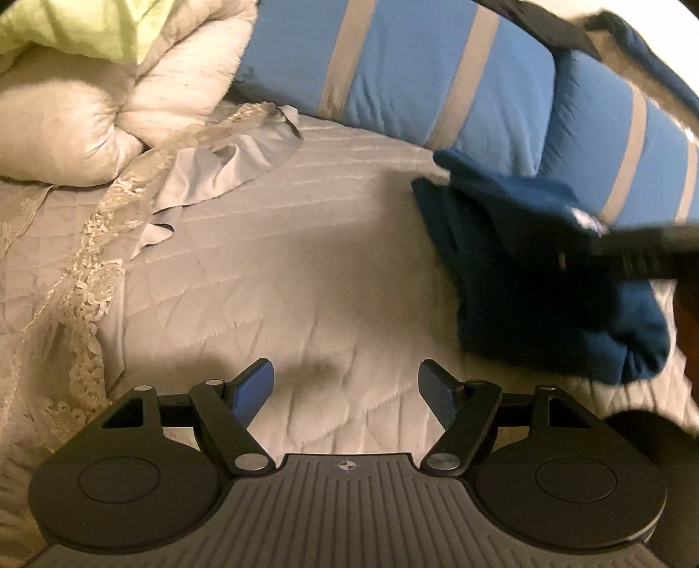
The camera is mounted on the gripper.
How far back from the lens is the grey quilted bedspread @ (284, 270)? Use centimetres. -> Close to 25.7 centimetres.
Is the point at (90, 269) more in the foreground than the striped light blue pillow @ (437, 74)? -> Yes
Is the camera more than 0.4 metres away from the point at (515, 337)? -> No
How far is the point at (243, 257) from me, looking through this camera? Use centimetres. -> It's 25.9 centimetres away.
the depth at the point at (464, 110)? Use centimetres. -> It's roughly 46.2 centimetres from the lens.
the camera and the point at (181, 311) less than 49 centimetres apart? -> Yes
